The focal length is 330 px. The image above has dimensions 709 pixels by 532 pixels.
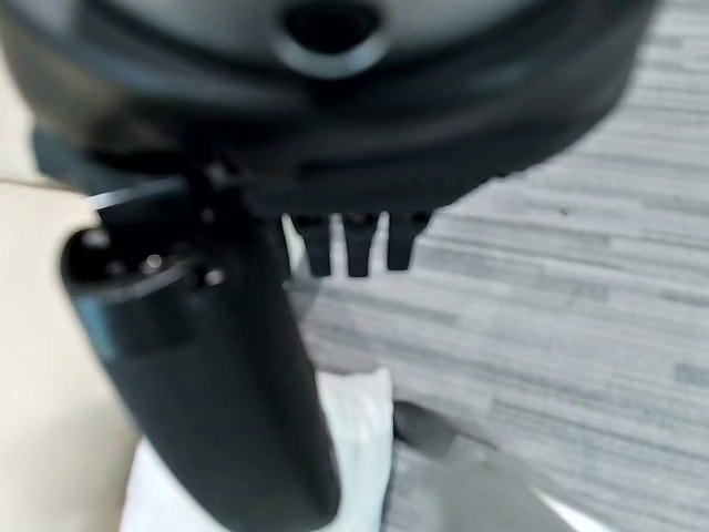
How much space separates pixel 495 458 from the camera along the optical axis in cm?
49.7

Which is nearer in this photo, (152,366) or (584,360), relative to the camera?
(152,366)

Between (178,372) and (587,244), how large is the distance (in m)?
0.666

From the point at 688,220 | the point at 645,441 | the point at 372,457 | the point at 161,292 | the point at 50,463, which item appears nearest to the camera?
the point at 161,292

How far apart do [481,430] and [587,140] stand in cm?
55.5

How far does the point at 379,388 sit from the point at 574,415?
0.981ft

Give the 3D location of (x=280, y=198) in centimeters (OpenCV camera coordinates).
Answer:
(-1.5, -1.6, 6.8)

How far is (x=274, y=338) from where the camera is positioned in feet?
0.267

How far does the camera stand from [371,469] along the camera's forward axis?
0.420m

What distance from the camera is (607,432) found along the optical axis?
48.4 centimetres

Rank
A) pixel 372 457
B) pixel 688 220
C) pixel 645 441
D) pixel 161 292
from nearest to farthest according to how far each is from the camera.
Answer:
pixel 161 292, pixel 372 457, pixel 645 441, pixel 688 220

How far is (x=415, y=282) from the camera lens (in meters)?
0.613

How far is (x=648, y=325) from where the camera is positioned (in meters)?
0.515

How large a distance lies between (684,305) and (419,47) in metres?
0.690

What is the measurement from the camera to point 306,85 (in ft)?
0.160

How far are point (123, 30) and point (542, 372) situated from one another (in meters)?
0.607

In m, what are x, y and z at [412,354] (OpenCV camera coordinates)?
(0.101, 0.132, 0.572)

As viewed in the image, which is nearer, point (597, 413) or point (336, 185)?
point (336, 185)

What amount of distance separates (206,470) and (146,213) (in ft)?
0.206

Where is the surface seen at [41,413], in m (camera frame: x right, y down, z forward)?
(-0.236, 0.104, 0.251)

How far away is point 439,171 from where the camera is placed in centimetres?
6.1

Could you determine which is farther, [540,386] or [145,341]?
[540,386]

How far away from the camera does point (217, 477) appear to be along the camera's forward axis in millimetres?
84
